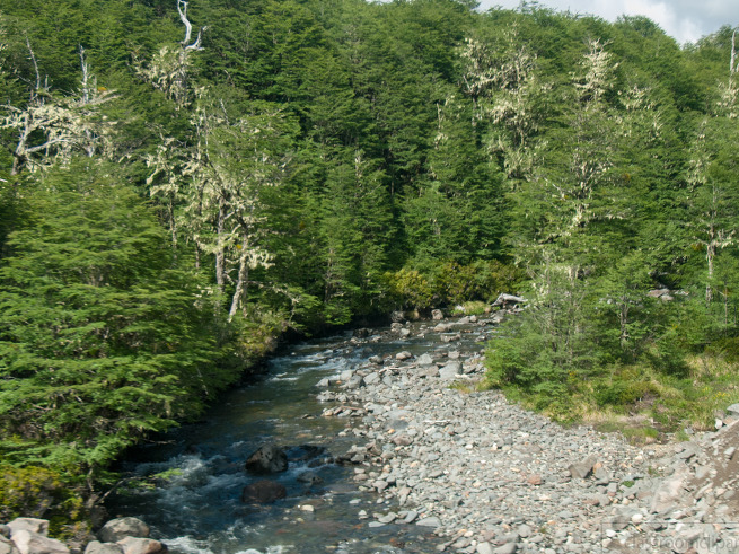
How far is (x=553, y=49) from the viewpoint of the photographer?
75.5m

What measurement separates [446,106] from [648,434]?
5021cm

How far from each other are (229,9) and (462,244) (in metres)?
43.1

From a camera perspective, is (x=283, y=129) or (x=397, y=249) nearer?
(x=283, y=129)

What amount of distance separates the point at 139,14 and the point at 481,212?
4420 centimetres

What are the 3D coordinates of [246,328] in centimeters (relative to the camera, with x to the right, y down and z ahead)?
(-565, 240, 2802)

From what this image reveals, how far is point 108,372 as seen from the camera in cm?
1228

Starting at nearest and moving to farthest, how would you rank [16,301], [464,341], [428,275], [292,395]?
[16,301], [292,395], [464,341], [428,275]

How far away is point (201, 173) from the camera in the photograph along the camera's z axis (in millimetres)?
28004

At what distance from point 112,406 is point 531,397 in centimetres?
1267

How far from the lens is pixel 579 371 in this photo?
745 inches

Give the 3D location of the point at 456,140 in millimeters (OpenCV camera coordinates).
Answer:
(7662, -11976, 53158)

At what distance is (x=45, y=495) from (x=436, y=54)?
70.7 m

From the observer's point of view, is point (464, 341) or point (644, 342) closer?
point (644, 342)

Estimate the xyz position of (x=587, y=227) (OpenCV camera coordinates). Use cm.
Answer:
(1172, -266, 3216)

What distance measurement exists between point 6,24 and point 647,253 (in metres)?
45.2

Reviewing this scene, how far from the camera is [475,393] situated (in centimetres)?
2165

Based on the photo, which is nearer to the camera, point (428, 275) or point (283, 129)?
point (283, 129)

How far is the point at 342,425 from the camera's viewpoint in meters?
19.7

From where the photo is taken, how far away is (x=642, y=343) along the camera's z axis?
20797 millimetres

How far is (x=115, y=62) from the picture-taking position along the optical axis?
5296cm

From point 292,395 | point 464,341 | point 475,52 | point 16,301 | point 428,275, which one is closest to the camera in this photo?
point 16,301

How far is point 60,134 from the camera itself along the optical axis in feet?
97.1
